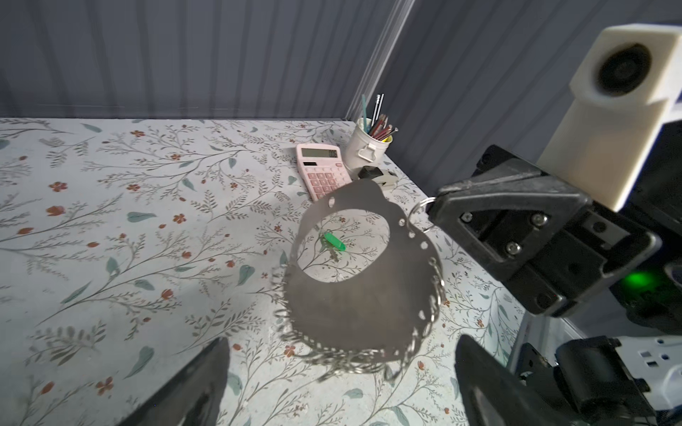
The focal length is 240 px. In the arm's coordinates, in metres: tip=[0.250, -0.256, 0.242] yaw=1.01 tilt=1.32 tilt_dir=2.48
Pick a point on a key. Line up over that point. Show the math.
Key: at (334, 241)
Where the gripper would land: below the image
Gap right in the image ≈ 0.076 m
Gap up in the image ≈ 0.255 m
Image right, in the arm's axes = (cos(yaw), sin(yaw)) = (cos(1.01), sin(1.01)) = (0.532, 0.847)
Image up, in the arm's axes = (-sin(yaw), cos(yaw)) = (-0.847, 0.532)
Move = gap right * image right + gap up * image up = 0.076 * (0.532, 0.847) + 0.255 * (-0.847, 0.532) = (-0.176, 0.200) m
Goal = tip + move = (0.250, -0.256) + (-0.176, 0.200) = (0.074, -0.056) m
Length of the move = sqrt((-0.176)^2 + 0.200^2) = 0.266 m
Lined up already (within 0.02 m)? 0.266 >= 0.02, so no
